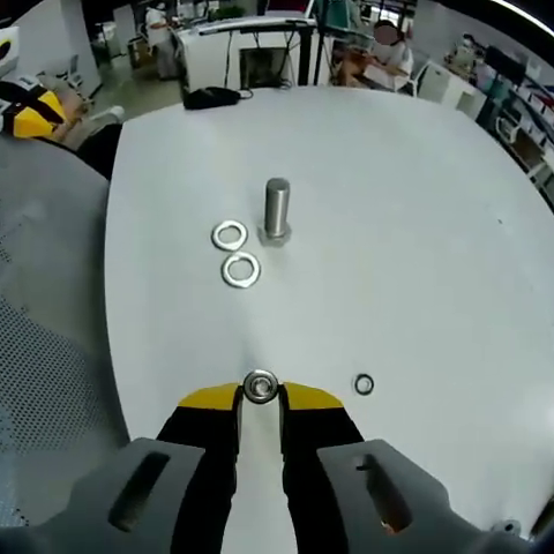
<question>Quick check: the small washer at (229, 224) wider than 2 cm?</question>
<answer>yep</answer>
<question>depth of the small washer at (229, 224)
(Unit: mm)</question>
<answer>around 244 mm</answer>
